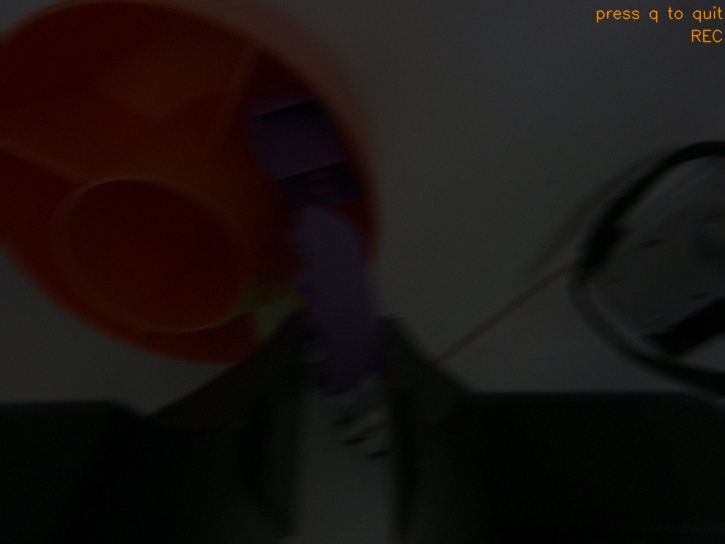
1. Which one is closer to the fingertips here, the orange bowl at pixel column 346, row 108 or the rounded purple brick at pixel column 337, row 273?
From the fingertips, the nearer of the orange bowl at pixel column 346, row 108 and the rounded purple brick at pixel column 337, row 273 is the rounded purple brick.
